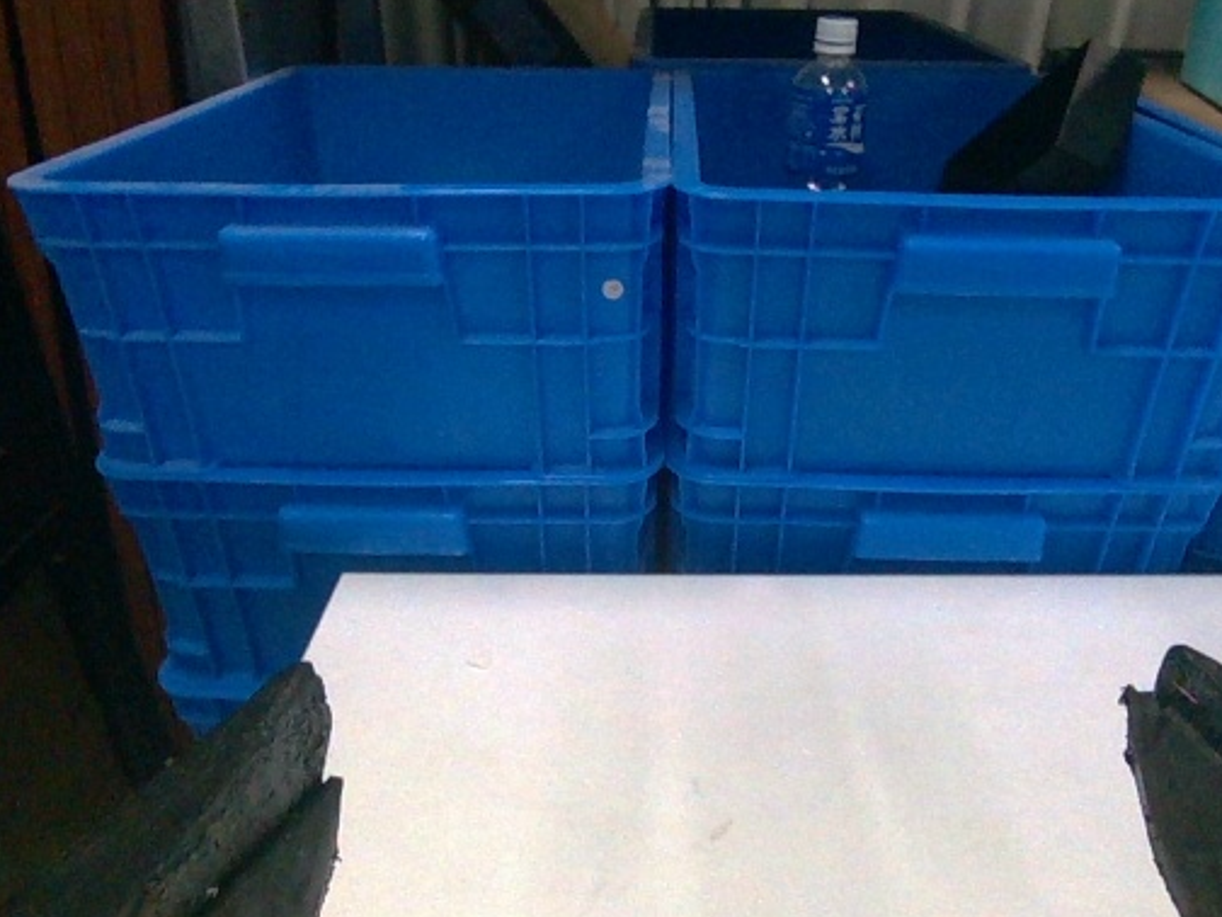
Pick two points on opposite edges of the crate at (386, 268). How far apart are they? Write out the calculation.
Real size ≈ 29.5 cm
Edges: (53, 265), (659, 272)
Size in the image = sqrt((659 - 53)^2 + (272 - 265)^2) = 606 px
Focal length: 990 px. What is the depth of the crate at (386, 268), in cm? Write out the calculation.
Depth = focal length * real size / size in the image = 990 * 29.5 / 606 = 48.2 cm
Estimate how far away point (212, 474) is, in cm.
52.7
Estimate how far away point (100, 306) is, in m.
0.485
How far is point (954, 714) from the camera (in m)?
0.458
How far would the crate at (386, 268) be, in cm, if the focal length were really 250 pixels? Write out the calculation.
Depth = focal length * real size / size in the image = 250 * 29.5 / 606 = 12.2 cm
